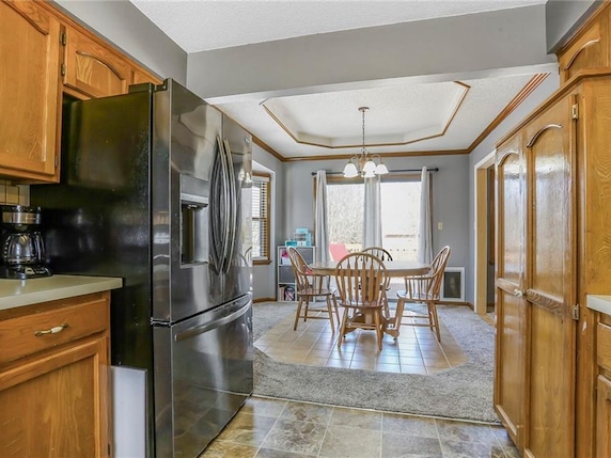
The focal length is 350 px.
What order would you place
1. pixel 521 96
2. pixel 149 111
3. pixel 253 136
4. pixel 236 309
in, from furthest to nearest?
pixel 253 136 > pixel 521 96 > pixel 236 309 > pixel 149 111

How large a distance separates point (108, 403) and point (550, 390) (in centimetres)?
182

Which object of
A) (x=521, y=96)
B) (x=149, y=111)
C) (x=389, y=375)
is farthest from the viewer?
(x=521, y=96)

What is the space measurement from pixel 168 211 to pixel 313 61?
1.47 m

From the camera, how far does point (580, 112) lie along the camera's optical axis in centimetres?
122

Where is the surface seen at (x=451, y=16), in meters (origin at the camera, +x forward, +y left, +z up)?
(2.13, -0.87, 1.27)

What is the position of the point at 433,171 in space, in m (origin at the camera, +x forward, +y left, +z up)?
(5.64, -2.01, 0.91)

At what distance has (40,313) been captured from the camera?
1.18m

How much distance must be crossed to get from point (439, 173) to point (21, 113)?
17.7 feet

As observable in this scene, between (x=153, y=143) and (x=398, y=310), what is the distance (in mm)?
2884

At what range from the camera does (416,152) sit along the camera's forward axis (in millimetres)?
5658

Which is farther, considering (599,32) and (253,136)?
(253,136)

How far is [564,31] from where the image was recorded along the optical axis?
1.88 metres

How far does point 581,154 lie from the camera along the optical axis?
1216 millimetres

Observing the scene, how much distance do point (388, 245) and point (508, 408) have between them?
4.15m

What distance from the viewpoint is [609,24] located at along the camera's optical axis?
1.64 metres

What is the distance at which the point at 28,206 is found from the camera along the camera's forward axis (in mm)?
1614

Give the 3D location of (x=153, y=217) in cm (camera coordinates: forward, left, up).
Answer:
(153, 67, 5)

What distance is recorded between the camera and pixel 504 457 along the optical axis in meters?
1.77

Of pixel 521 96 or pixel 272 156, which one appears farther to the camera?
pixel 272 156

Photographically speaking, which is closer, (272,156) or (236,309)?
(236,309)

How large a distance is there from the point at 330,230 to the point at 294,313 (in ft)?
5.69

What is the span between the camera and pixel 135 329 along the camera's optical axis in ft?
5.06
